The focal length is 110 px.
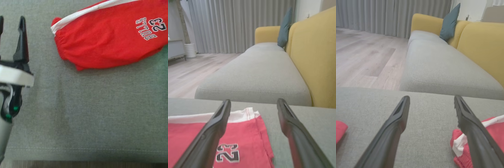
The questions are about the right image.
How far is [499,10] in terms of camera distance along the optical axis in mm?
1193

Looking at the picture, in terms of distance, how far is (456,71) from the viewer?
0.60 m

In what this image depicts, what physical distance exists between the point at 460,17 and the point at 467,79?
2.27 meters

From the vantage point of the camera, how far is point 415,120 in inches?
9.88

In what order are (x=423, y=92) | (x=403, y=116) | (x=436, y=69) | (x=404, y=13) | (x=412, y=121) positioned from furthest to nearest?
(x=404, y=13) → (x=436, y=69) → (x=423, y=92) → (x=412, y=121) → (x=403, y=116)

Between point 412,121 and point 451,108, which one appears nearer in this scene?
point 412,121

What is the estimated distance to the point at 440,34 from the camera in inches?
74.31

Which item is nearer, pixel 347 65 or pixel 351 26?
pixel 347 65

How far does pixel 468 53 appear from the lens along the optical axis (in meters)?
1.16

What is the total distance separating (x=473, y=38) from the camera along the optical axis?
1.09 m

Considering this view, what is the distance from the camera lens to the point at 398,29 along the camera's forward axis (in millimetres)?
3417

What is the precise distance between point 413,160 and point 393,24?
372.4 centimetres

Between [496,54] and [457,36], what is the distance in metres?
0.89

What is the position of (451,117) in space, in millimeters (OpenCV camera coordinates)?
(76, 81, 271)

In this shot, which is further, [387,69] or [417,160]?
[387,69]

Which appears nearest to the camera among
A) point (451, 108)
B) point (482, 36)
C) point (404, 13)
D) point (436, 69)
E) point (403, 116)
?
point (403, 116)

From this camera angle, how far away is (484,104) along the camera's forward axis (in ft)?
1.12

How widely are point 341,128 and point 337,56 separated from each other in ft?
5.33

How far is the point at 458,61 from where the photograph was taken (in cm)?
78.3

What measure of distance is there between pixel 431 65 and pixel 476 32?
75.3 cm

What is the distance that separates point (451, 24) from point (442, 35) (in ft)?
0.82

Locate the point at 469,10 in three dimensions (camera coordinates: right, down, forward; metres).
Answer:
(0.871, -1.308, 1.961)

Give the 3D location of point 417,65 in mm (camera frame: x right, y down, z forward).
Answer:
(-12, -104, 636)
